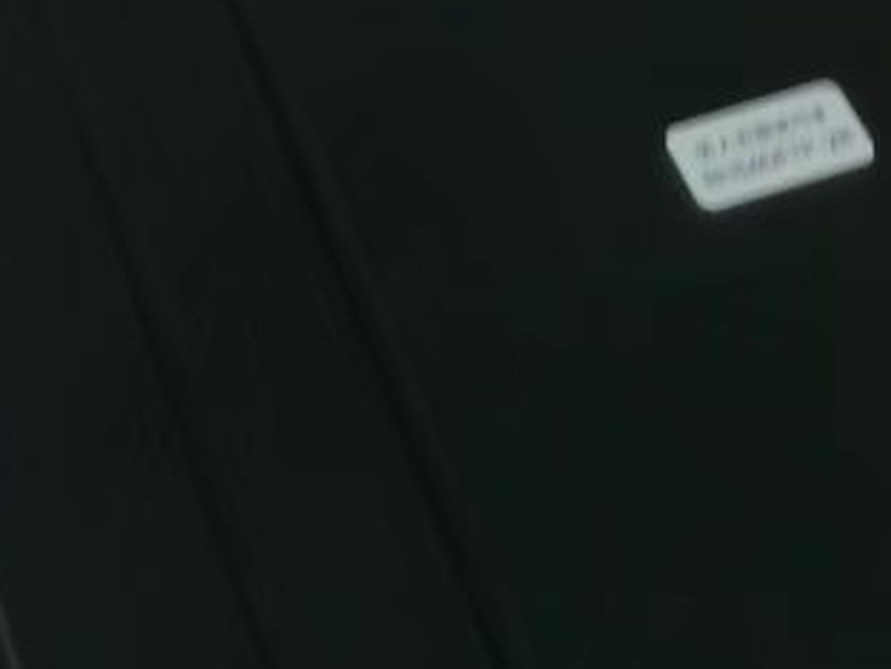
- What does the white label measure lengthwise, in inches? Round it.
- 1 in
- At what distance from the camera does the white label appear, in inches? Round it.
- 10 in
